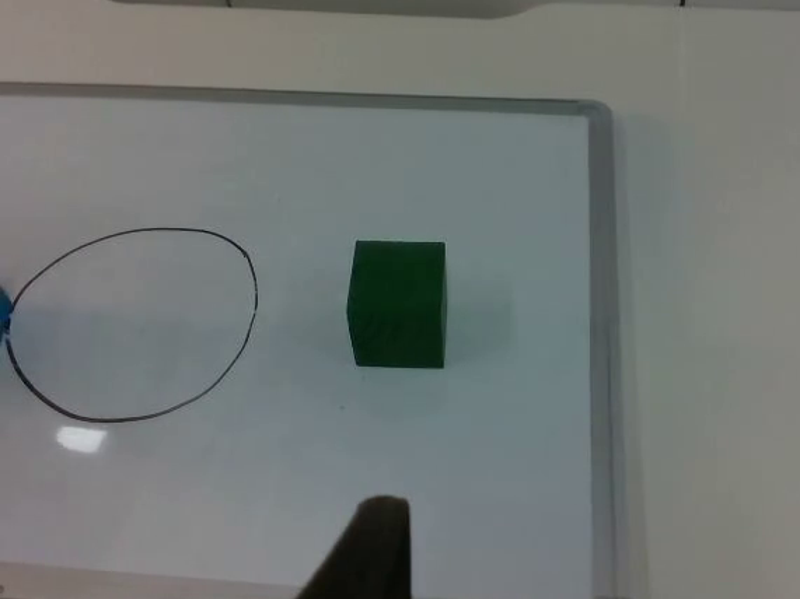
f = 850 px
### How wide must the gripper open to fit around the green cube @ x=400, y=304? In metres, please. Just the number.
0.050

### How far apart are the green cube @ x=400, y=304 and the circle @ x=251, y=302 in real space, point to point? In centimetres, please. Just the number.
11.8

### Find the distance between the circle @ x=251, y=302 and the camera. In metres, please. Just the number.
0.503

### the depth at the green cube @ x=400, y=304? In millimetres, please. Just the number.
429

